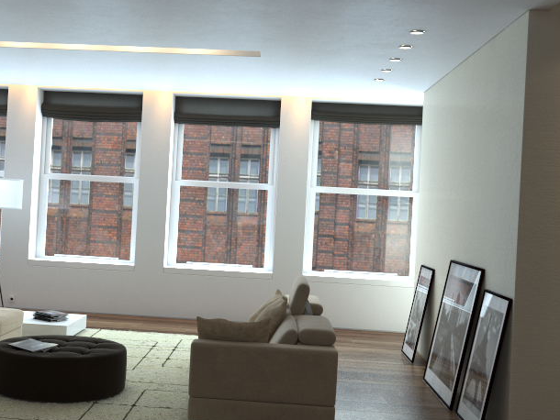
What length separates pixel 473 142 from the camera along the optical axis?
720cm

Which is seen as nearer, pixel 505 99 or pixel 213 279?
pixel 505 99

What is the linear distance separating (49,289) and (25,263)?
0.47 meters

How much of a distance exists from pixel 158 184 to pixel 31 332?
3.02 meters

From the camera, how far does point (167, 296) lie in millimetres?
10757

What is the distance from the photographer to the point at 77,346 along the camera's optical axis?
6.38 meters

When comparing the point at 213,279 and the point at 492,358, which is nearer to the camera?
the point at 492,358

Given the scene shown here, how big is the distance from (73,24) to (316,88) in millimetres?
3757

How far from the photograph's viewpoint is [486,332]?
244 inches

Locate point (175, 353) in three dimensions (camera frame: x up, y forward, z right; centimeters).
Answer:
(-145, 815, -105)

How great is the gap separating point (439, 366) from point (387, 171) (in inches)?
169

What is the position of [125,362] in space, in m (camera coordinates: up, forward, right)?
(-1.20, 6.35, -1.22)

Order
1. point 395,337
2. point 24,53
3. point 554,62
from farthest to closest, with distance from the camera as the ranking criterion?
point 395,337, point 24,53, point 554,62

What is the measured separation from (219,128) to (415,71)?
3.50m

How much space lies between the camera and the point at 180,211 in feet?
36.4

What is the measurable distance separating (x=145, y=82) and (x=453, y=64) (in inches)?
152

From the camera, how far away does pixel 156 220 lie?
10.7 m

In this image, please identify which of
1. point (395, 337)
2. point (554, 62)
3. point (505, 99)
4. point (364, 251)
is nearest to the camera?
point (554, 62)

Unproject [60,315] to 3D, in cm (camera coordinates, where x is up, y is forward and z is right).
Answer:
(-115, 869, -238)

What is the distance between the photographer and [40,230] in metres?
11.1

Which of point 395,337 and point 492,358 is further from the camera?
point 395,337

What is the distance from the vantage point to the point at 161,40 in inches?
288

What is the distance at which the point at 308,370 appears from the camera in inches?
218
